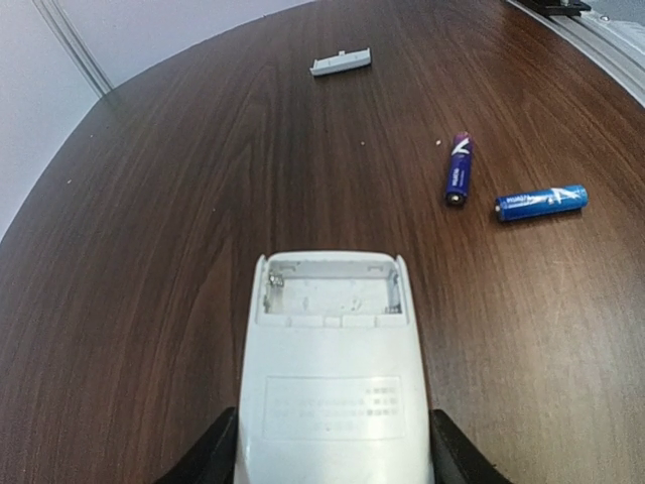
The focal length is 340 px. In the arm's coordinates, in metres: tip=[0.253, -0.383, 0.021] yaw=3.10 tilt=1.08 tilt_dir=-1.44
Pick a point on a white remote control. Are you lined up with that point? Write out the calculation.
White remote control: pixel (331, 375)
Where the gripper would land if lowered straight down: (335, 427)
Error right in the picture ~ 0.002 m
Error up in the picture ~ 0.013 m
Picture right, in the arm's axes = (cos(yaw), sin(yaw)) = (cos(3.10), sin(3.10)) = (-0.999, 0.042)
Picture up, in the arm's axes = (-sin(yaw), cos(yaw)) = (-0.042, -0.999)
Move = error right * picture right + error up * picture up = 0.002 * (-0.999, 0.042) + 0.013 * (-0.042, -0.999) = (-0.003, -0.013) m
New position = tip + move = (0.253, -0.383) + (-0.003, -0.013) = (0.250, -0.396) m
Distance to move = sqrt((-0.003)**2 + (-0.013)**2) = 0.013 m
Lined up (within 0.02 m)? 0.013 < 0.02, so yes
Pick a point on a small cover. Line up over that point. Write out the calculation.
Small cover: pixel (341, 63)
Where the gripper would land if lowered straight down: (335, 427)
Error right in the picture ~ 0.002 m
Error up in the picture ~ 0.265 m
Picture right, in the arm's axes = (cos(yaw), sin(yaw)) = (cos(3.10), sin(3.10)) = (-0.999, 0.042)
Picture up, in the arm's axes = (-sin(yaw), cos(yaw)) = (-0.042, -0.999)
Move = error right * picture right + error up * picture up = 0.002 * (-0.999, 0.042) + 0.265 * (-0.042, -0.999) = (-0.013, -0.265) m
New position = tip + move = (0.253, -0.383) + (-0.013, -0.265) = (0.240, -0.648) m
Distance to move = sqrt((-0.013)**2 + (-0.265)**2) = 0.265 m
Lined up to begin with (within 0.02 m)? 0.265 >= 0.02, so no
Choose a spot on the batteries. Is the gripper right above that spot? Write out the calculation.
Batteries: pixel (541, 202)
Where the gripper would land if lowered straight down: (335, 427)
Error right in the picture ~ 0.087 m
Error up in the picture ~ 0.077 m
Picture right, in the arm's axes = (cos(yaw), sin(yaw)) = (cos(3.10), sin(3.10)) = (-0.999, 0.042)
Picture up, in the arm's axes = (-sin(yaw), cos(yaw)) = (-0.042, -0.999)
Move = error right * picture right + error up * picture up = 0.087 * (-0.999, 0.042) + 0.077 * (-0.042, -0.999) = (-0.090, -0.073) m
New position = tip + move = (0.253, -0.383) + (-0.090, -0.073) = (0.163, -0.456) m
Distance to move = sqrt((-0.090)**2 + (-0.073)**2) = 0.116 m
Lined up (within 0.02 m)? 0.116 >= 0.02, so no
